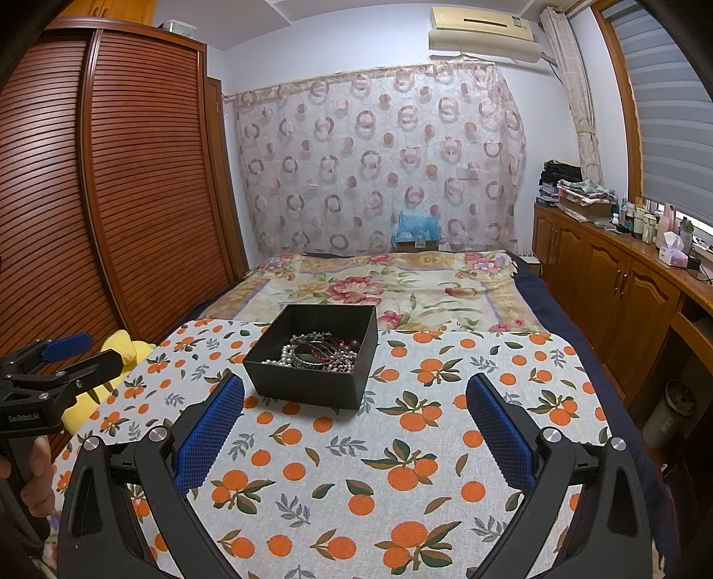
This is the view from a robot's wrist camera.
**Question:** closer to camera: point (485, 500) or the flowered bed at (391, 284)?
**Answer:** Point (485, 500) is the nearer one.

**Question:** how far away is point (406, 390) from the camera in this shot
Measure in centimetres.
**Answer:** About 29 cm.

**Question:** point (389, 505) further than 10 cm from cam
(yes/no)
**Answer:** yes

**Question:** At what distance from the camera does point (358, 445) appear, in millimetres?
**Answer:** Its depth is about 237 mm.

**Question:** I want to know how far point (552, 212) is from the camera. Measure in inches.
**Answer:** Somewhere near 59 in.

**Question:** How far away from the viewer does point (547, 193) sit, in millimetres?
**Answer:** About 1590 mm.

